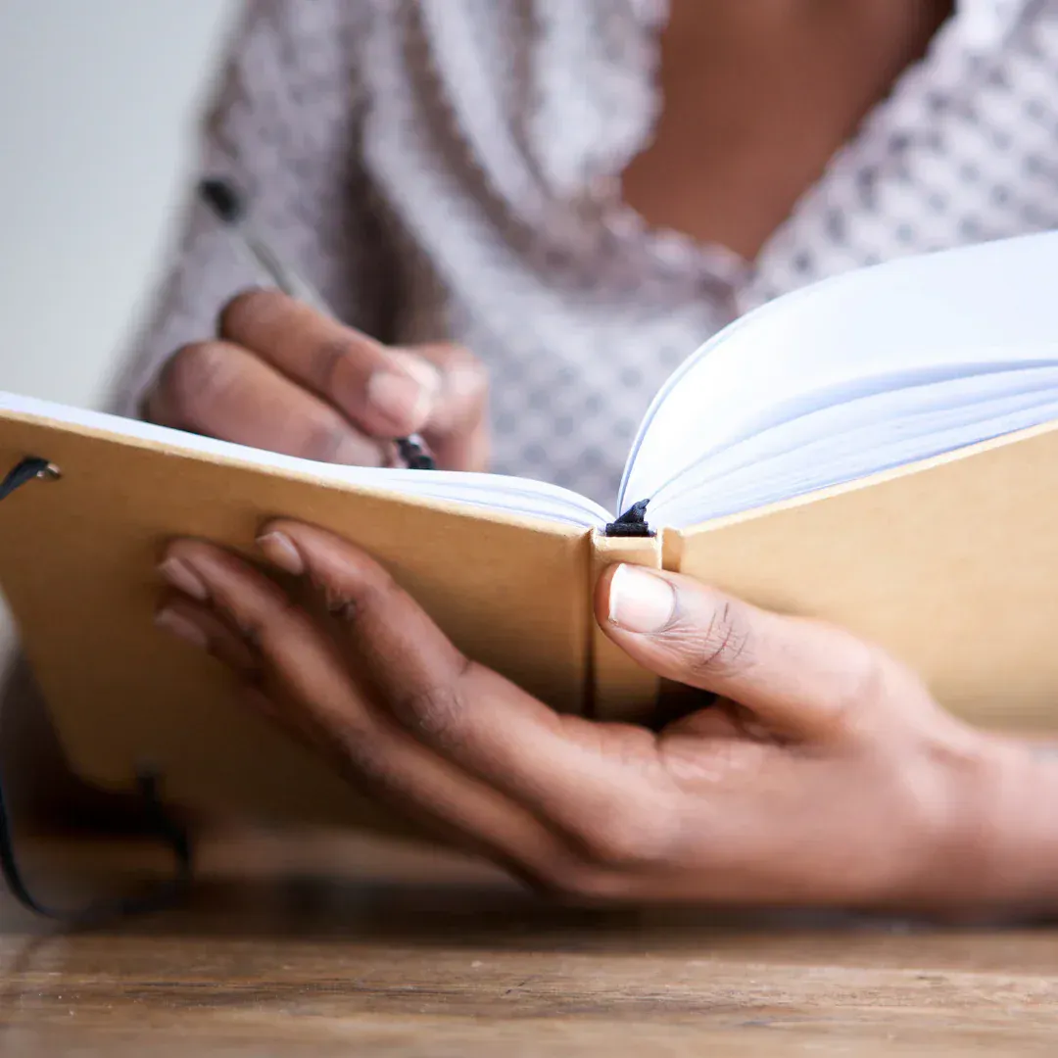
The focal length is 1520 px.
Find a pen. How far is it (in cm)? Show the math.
Pixel: (290, 285)
Opposite edges: (210, 179), (430, 468)
Size in pixels = sqrt((430 - 210)^2 + (468 - 179)^2) = 363 px
True size: about 8.5 cm
Distance = focal length * true size / size in pixels = 1520 * 8.5 / 363 = 35.6 cm
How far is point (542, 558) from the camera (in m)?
0.232
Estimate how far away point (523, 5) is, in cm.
46.0
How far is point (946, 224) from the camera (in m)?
0.419
